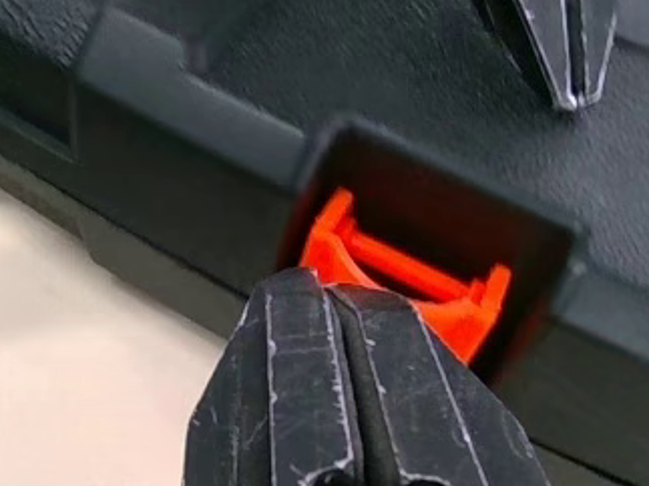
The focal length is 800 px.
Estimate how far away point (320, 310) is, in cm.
8.4
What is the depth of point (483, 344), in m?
0.12
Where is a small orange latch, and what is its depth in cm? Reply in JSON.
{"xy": [408, 276], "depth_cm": 12.1}
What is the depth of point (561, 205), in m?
0.12
